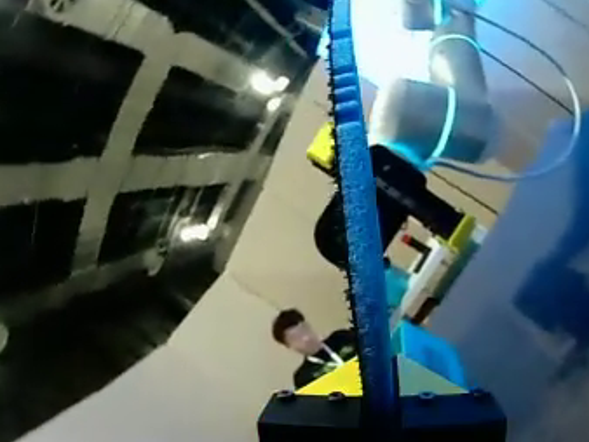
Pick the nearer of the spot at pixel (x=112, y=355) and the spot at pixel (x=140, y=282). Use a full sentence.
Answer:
Between the spot at pixel (x=112, y=355) and the spot at pixel (x=140, y=282), the one more in the foreground is the spot at pixel (x=112, y=355).
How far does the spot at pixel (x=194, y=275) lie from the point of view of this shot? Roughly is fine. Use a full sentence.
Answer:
In camera coordinates, the spot at pixel (x=194, y=275) has a depth of 6.8m.
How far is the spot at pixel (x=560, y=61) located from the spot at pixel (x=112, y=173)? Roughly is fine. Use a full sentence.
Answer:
Measured in 3D, the distance from the spot at pixel (x=560, y=61) to the spot at pixel (x=112, y=173) is 5.0m.
